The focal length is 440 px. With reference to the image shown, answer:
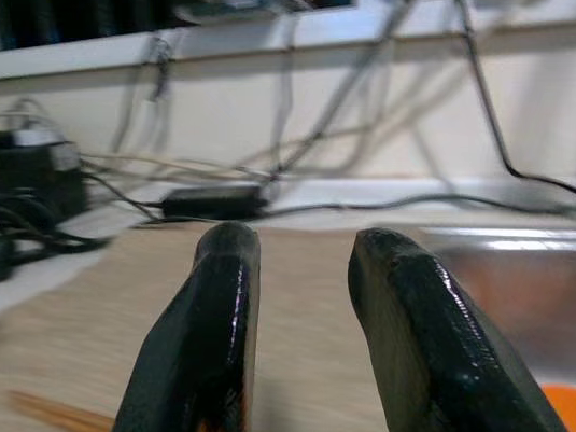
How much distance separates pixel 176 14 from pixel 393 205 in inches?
12.79

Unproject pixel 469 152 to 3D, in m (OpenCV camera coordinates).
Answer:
(0.206, -0.072, 0.497)

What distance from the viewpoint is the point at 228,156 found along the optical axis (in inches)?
22.50

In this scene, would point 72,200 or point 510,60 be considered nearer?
point 510,60

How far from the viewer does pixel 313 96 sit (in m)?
0.52

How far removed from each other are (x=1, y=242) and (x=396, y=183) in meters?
0.43

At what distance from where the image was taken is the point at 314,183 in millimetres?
540

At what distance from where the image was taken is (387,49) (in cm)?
47.3

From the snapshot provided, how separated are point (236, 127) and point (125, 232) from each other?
0.632ft

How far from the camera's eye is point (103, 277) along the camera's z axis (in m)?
0.38

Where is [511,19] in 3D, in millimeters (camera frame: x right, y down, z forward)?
(219, -192, 427)

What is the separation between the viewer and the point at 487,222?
433mm

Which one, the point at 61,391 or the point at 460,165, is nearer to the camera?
the point at 61,391

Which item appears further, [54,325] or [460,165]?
[460,165]

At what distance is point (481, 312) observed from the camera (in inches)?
2.62

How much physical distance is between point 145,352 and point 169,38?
0.52 meters

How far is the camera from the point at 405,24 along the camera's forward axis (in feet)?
1.48

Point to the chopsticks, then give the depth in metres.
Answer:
(54, 416), 0.221 metres
